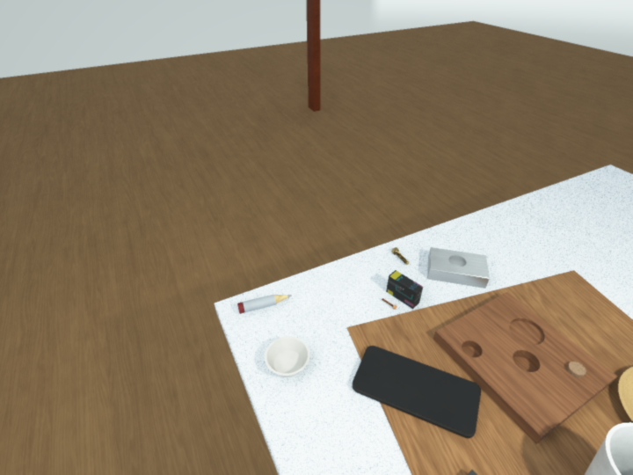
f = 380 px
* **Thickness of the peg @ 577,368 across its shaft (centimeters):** 2
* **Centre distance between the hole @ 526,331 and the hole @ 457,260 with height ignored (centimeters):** 16
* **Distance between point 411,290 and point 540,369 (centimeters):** 19
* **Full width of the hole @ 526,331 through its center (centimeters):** 5
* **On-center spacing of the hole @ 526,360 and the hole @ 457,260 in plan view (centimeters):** 20
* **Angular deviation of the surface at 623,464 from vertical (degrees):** 8
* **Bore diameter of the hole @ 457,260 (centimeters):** 3
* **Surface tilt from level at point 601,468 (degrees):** 82
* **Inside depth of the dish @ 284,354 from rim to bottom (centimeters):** 2
